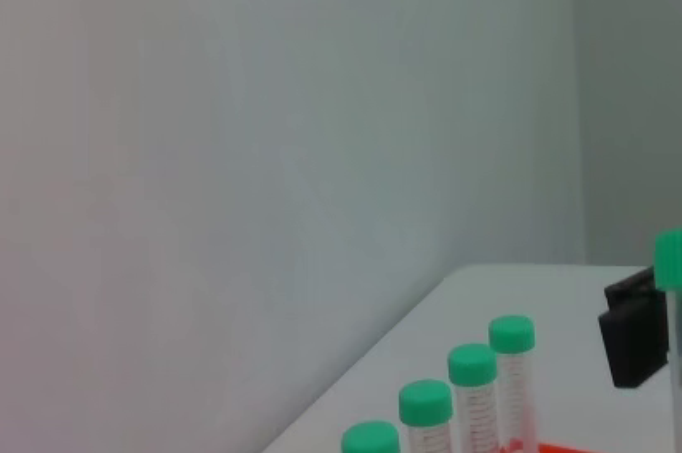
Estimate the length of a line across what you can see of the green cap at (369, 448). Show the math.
True size ≈ 1.9 cm
Edge pixels: (341, 448), (399, 448)
Size in pixels = 399 - 341 = 58 px
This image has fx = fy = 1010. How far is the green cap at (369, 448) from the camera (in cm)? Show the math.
Distance from the camera = focal length × true size / size in pixels = 1010 × 1.9 / 58 = 33.1 cm
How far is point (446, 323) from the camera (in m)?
0.699
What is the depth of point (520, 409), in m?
0.429
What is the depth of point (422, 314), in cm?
72.0
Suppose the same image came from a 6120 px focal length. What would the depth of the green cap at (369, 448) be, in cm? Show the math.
Distance from the camera = focal length × true size / size in pixels = 6120 × 1.9 / 58 = 200.5 cm
